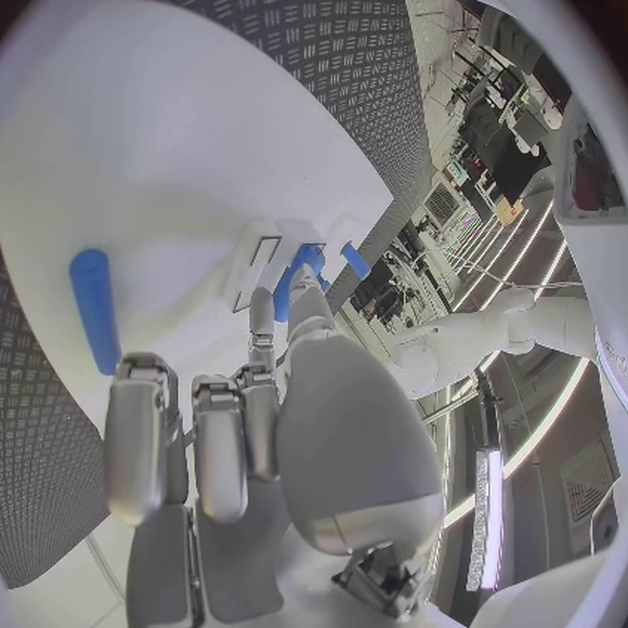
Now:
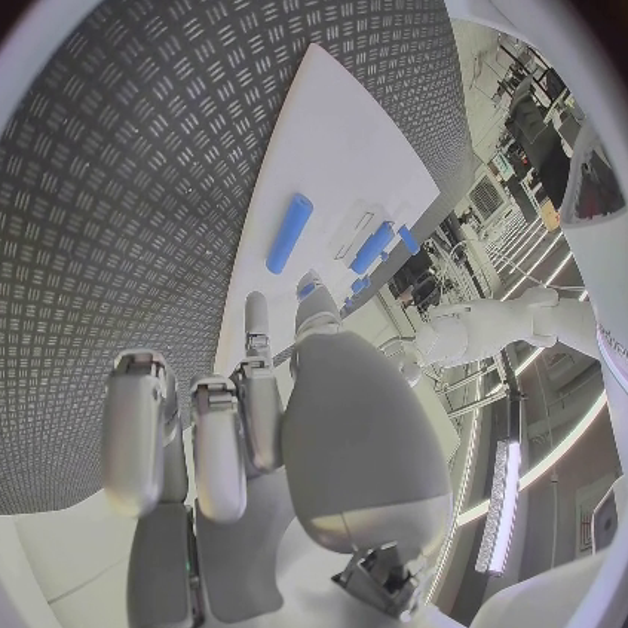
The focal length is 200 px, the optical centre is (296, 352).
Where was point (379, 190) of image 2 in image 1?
[289, 201]
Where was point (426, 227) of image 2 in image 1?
[384, 240]
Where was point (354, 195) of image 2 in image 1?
[234, 216]
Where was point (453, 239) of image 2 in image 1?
[411, 249]
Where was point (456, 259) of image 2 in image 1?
[416, 268]
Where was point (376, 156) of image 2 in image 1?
[260, 141]
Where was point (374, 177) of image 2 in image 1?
[270, 179]
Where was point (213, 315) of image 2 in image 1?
[79, 419]
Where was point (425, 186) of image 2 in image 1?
[372, 189]
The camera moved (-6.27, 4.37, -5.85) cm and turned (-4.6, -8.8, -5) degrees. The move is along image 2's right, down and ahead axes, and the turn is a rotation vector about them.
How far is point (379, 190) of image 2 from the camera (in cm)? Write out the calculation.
Same point in image 1: (289, 201)
Lens distortion: too large to triangulate
Depth by eye ≈ 16.5 cm
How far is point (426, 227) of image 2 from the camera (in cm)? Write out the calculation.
Same point in image 1: (384, 240)
Lens distortion: too large to triangulate
Depth by eye ≈ 43.2 cm
